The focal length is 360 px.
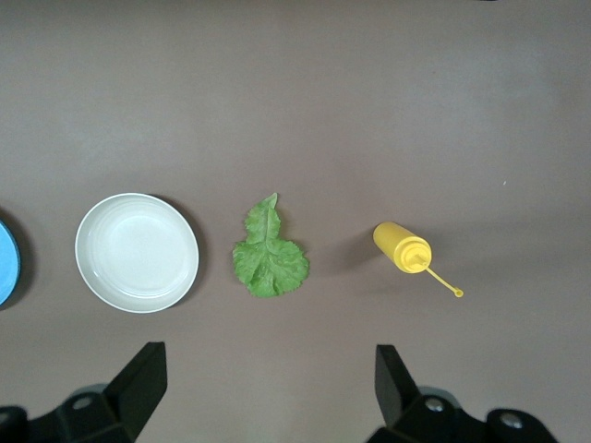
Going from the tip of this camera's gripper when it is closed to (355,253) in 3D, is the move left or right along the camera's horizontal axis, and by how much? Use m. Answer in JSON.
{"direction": "right", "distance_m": 0.107}

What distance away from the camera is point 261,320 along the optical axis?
611 millimetres

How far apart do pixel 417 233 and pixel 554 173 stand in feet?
0.769

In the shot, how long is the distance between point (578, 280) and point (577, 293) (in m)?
0.023

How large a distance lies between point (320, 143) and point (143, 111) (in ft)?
0.921

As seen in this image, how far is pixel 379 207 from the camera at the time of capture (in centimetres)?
57.5

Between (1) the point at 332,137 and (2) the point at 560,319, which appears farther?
(2) the point at 560,319

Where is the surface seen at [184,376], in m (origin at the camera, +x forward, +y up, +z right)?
(0.630, -0.272, -0.201)

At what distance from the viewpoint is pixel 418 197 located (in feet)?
1.876

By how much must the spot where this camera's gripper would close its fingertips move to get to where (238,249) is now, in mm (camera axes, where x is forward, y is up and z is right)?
(416, 16, -85)

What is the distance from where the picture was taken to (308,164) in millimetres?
565

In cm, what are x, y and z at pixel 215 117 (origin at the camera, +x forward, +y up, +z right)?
(55.4, 16.4, -12.7)

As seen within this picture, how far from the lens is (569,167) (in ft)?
1.842

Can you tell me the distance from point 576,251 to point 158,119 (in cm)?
71.0

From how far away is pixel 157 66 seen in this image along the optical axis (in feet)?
1.777

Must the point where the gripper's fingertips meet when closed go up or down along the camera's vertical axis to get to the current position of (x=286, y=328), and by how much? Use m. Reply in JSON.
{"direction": "down", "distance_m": 0.121}

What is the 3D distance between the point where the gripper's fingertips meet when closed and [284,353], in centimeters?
48.7

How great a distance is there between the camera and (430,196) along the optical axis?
1.874ft

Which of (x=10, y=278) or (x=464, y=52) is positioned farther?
(x=10, y=278)

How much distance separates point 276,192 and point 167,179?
0.176 meters

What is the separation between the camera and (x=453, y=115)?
0.549 m

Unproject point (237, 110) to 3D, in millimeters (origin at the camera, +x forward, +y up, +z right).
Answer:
(551, 174, -93)

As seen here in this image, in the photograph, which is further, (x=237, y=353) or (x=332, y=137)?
(x=237, y=353)

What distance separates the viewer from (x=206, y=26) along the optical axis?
53.1 centimetres

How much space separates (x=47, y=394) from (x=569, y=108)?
1.002 metres
